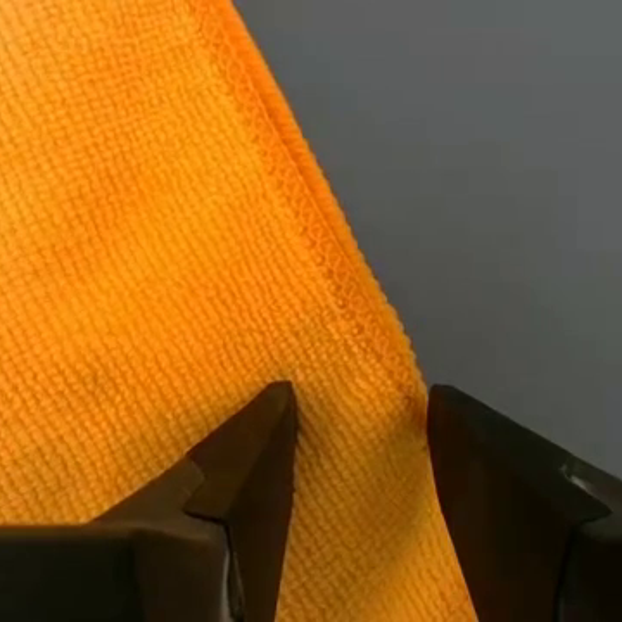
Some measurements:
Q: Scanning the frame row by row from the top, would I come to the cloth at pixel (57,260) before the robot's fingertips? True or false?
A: true
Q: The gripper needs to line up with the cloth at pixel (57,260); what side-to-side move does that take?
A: left: 2.3 in
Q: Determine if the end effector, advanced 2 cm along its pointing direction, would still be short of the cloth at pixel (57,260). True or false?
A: false
